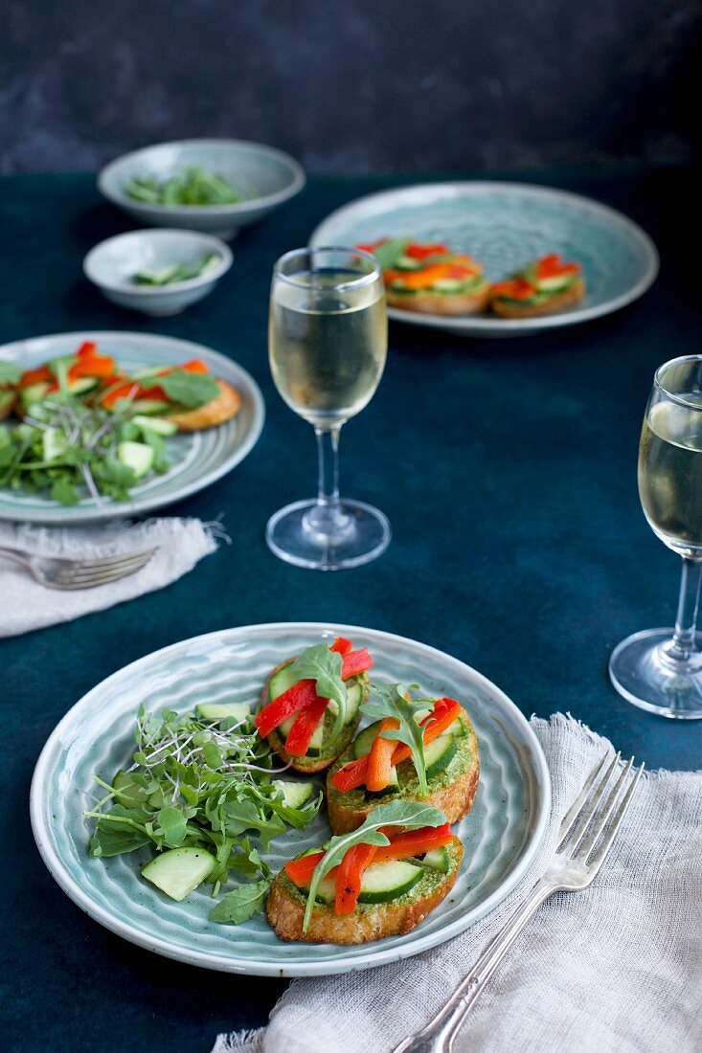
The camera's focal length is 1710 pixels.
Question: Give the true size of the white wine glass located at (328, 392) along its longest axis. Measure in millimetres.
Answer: 182 millimetres

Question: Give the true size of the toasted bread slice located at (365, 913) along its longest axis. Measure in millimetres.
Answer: 78 millimetres

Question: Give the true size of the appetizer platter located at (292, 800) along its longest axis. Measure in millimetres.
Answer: 237 millimetres

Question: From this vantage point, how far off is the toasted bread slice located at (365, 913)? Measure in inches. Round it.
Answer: 28 inches

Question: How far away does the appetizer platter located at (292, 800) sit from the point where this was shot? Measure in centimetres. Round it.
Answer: 80 centimetres

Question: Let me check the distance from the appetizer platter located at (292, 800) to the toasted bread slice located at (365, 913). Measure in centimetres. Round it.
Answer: 9 centimetres

